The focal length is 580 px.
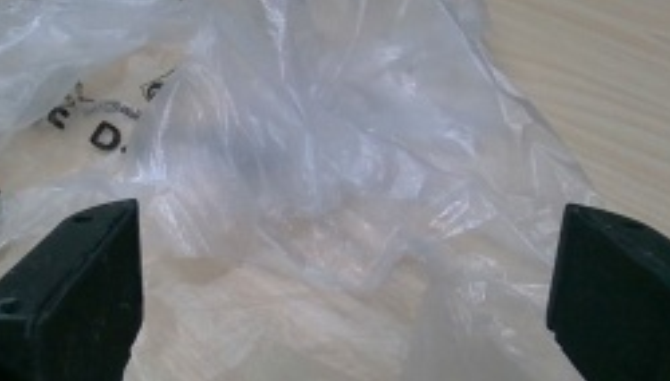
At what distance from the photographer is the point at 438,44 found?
245 mm

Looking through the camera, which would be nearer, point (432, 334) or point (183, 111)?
point (432, 334)

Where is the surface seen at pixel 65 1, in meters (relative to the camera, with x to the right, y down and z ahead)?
(-0.100, -0.070, 0.209)

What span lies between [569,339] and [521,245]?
0.112 m

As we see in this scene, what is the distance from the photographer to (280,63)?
20.5 cm

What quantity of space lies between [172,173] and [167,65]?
0.278ft

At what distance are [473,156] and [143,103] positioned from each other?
14.2 centimetres

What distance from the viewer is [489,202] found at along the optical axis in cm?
21.7

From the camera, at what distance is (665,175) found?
24.6cm

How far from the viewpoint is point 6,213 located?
19.4cm

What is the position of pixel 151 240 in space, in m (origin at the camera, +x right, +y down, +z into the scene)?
(-0.065, 0.017, 0.201)

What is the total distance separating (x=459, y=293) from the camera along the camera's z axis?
0.196 m

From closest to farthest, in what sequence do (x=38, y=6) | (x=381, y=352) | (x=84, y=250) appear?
(x=84, y=250) → (x=381, y=352) → (x=38, y=6)

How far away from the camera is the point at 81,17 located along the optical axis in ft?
0.681

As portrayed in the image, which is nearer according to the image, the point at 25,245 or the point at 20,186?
the point at 25,245

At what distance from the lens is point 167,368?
17.4cm

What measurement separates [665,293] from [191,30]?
185mm

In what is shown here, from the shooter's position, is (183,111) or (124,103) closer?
(183,111)

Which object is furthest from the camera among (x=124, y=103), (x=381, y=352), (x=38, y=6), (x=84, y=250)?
(x=124, y=103)

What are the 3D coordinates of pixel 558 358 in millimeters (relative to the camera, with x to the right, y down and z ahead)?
(68, 51, 183)

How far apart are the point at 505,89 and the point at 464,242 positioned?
6.6 centimetres

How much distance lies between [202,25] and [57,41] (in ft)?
0.172

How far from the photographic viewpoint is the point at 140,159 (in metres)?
0.210
